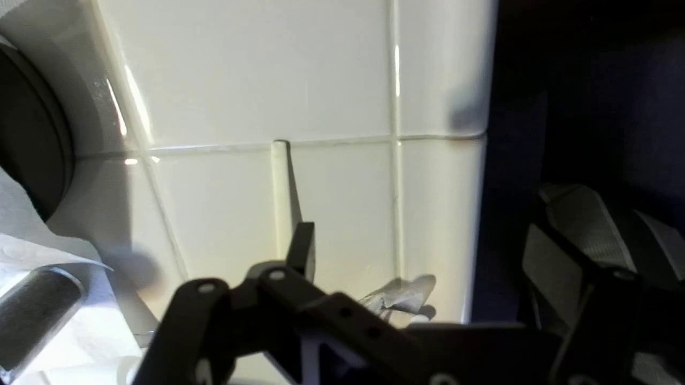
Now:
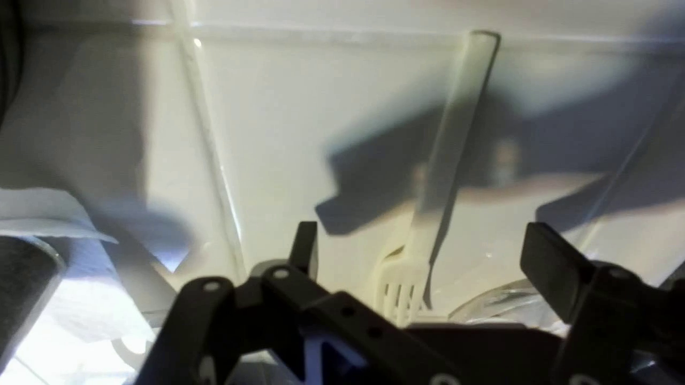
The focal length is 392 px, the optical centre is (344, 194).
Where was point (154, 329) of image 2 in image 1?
[142, 349]
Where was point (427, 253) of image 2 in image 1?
hidden
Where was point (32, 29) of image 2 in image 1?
[79, 158]
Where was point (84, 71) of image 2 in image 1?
[101, 175]
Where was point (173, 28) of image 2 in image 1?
[139, 151]
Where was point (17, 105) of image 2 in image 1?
[69, 195]
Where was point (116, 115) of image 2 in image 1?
[115, 196]
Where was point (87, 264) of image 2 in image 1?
[98, 293]
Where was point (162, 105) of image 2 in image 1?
[137, 189]
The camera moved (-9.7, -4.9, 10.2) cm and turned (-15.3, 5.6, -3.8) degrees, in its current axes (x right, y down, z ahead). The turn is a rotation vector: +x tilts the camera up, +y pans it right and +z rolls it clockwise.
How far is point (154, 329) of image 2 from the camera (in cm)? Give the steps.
Same point in image 1: (142, 349)
Lens distortion: small
Without the rotation = (142, 349) rotated by (15.3, -5.6, 3.8) degrees = (99, 228)
Parallax in y = 228 - 329 = -101 px
Pixels from centre = 228 - 194 = 34 px
Depth = (focal length · move down - pixels from centre · move ahead) / parallax = (392 · (-4.9) - 34 · 10.2) / (-101) = (-1920.8 - 346.8) / (-101) = -2267.6 / (-101) = 22.5 cm
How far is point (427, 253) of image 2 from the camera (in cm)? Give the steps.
Same point in image 1: hidden, so can't triangulate
Depth by eye ≈ 17.9 cm
